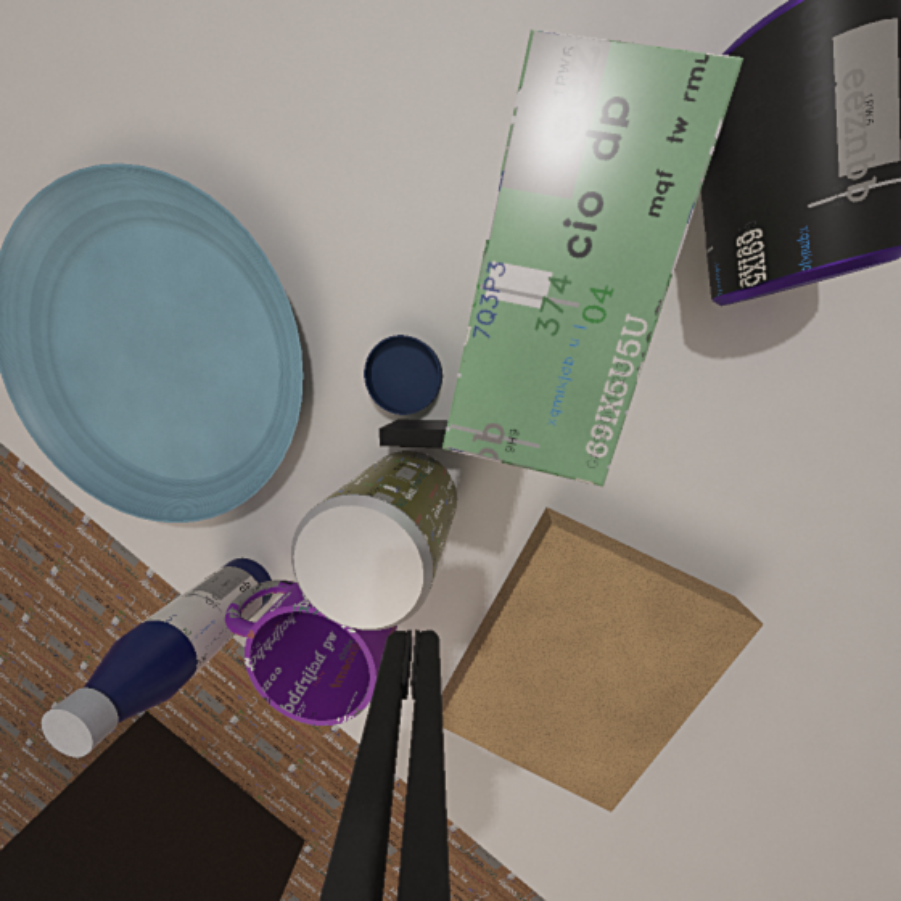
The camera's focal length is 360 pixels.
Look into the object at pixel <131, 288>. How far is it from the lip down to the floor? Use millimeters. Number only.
20
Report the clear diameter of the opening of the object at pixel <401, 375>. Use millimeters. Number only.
52
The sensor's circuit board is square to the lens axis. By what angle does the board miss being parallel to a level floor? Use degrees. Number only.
14
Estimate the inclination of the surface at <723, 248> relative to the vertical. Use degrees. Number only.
7
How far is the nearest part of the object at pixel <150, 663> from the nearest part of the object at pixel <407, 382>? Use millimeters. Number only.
183
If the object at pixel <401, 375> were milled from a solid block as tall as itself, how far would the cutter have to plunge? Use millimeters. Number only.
11
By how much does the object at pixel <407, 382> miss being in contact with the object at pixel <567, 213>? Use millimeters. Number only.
29
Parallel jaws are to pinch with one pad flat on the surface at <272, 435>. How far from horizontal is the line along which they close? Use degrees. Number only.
61
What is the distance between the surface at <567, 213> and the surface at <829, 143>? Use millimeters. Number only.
170
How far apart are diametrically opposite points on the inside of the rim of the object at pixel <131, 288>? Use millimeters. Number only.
247
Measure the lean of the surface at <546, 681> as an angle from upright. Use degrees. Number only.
90
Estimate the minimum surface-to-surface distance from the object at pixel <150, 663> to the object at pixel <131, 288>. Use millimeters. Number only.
45
